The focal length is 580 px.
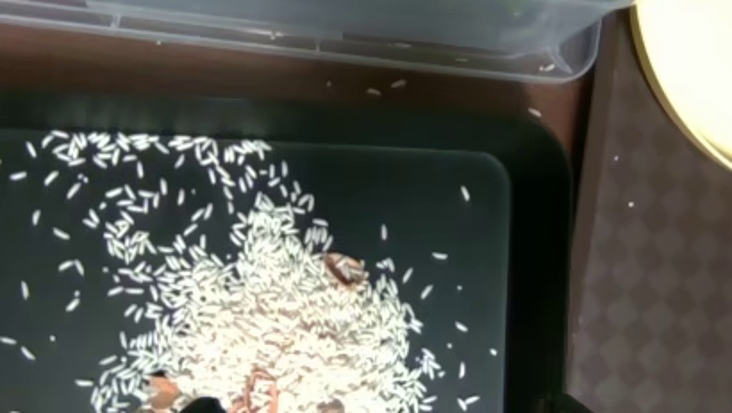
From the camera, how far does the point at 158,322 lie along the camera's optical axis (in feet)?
0.782

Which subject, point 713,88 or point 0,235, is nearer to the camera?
point 0,235

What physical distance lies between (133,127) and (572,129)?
0.615 feet

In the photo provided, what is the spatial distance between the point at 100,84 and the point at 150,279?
0.271 feet

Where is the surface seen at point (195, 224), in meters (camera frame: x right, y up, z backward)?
(-0.071, -0.007, -0.242)

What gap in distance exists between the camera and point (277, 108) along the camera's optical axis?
23.1cm

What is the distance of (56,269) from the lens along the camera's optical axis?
0.237 meters

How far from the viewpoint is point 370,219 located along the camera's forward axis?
0.814 feet

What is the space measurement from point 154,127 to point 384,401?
14.9 cm

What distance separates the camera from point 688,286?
0.848 ft

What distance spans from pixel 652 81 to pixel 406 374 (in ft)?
0.554

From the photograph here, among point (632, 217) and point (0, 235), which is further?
point (632, 217)

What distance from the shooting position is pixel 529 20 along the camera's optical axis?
0.694 feet

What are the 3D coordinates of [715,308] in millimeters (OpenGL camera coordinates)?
(160, -46, -259)

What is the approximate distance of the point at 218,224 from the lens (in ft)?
0.796

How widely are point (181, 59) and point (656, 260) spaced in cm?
22.5

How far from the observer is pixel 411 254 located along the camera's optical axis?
249 mm

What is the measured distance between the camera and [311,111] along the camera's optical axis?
0.234 metres

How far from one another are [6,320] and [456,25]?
0.214 meters

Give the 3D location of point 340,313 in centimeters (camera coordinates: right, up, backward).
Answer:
(-1.1, -4.5, -24.5)
